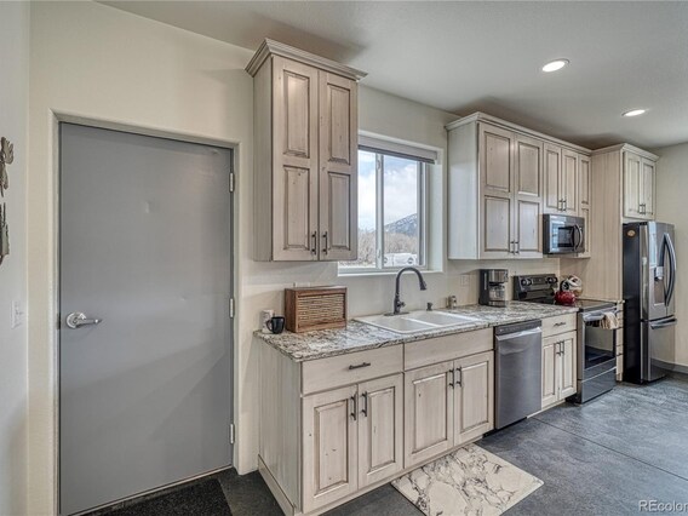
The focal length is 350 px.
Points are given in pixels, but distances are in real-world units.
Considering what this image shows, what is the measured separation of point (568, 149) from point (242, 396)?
3.97m

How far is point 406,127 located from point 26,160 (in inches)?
99.2

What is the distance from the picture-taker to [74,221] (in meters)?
1.76

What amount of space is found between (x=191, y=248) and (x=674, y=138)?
5.17 meters

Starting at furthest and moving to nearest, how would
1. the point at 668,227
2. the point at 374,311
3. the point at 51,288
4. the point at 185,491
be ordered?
the point at 668,227 → the point at 374,311 → the point at 185,491 → the point at 51,288

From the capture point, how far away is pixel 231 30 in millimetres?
2009

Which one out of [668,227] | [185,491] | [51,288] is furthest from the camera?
[668,227]

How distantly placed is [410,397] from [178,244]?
1.66 m

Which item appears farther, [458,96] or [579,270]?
[579,270]

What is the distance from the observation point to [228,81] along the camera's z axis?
2123 mm

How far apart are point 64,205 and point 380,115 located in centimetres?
221

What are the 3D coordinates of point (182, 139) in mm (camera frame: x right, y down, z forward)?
(-970, -706, 2036)

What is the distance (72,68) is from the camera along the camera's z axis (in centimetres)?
168

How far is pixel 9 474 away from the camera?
136 centimetres

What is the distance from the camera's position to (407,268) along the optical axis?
2786 millimetres

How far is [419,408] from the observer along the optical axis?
84.2 inches

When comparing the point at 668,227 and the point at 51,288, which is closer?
the point at 51,288

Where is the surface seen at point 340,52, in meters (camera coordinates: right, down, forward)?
(-0.02, -1.33, 2.25)

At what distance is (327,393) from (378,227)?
1.53 metres

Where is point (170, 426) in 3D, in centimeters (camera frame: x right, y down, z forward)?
(-103, 100, 202)

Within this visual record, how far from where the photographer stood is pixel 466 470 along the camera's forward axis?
7.28ft

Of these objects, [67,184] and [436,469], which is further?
[436,469]

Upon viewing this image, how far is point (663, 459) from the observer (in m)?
2.38
